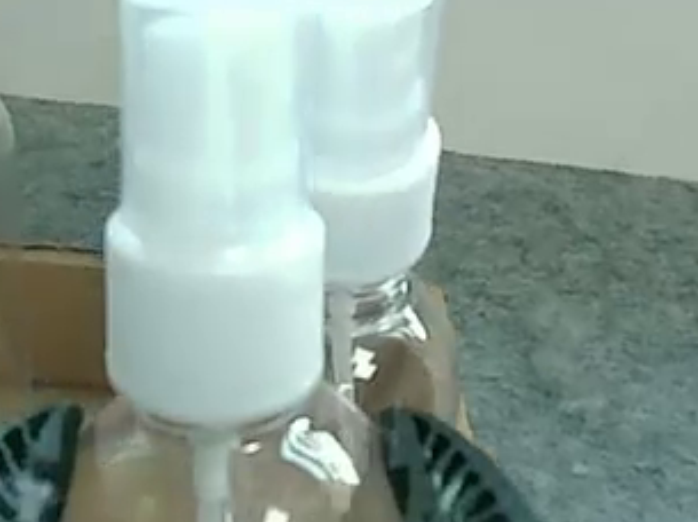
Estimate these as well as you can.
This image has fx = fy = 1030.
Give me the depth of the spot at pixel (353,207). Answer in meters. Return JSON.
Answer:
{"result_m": 0.125}
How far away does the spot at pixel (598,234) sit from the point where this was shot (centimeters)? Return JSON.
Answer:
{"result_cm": 35.7}
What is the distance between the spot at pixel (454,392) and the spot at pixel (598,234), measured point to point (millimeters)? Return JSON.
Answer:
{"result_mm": 154}
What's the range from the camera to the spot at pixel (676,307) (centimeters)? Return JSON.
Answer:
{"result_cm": 32.6}
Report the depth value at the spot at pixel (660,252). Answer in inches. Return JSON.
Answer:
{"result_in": 13.8}
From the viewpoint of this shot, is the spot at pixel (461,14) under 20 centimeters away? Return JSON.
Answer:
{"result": false}
